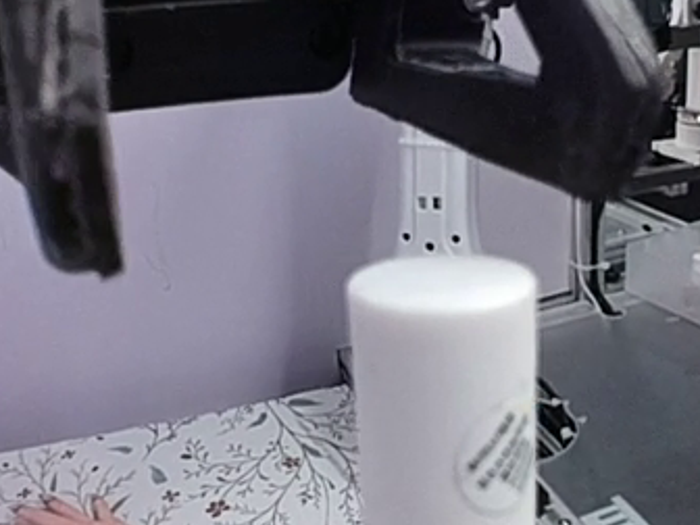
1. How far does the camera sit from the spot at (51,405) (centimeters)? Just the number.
68.4
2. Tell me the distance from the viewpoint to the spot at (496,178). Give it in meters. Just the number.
0.731
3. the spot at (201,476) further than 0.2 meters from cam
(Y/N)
Y
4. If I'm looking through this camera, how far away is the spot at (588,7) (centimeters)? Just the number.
6.4
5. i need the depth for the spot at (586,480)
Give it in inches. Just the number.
19.5
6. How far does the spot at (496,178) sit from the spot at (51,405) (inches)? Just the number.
20.6
